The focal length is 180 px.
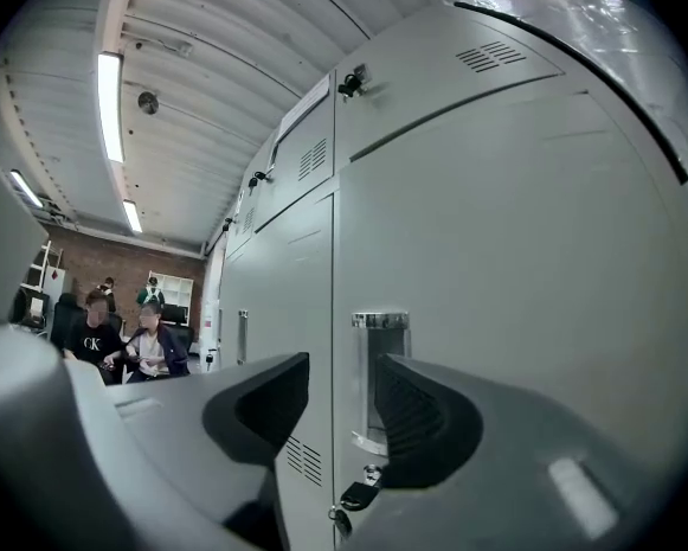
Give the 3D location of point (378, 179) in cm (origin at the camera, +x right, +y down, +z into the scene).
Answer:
(3.5, -9.5, 16.3)

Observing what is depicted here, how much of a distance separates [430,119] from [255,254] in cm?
36.7

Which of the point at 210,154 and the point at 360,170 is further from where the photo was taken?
the point at 210,154

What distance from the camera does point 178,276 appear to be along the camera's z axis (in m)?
3.139

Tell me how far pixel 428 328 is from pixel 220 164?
101.64 inches

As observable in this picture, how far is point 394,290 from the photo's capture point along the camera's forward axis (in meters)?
0.134

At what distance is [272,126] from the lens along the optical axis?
1.327m

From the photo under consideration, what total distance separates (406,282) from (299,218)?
0.190 m

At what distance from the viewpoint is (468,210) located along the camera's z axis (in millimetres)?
105

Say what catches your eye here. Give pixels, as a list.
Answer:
- small key (355, 495)
- locker door (510, 229)

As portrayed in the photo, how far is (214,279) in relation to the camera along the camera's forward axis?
3291mm

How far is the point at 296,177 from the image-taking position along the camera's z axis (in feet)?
0.947

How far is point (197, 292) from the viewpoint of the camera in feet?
11.222

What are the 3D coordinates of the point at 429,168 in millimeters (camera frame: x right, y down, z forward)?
(72, -89, 128)

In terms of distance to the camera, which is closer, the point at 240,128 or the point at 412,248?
the point at 412,248

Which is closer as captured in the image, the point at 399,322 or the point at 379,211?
the point at 399,322

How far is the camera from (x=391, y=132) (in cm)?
15.9

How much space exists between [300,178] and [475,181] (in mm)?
265
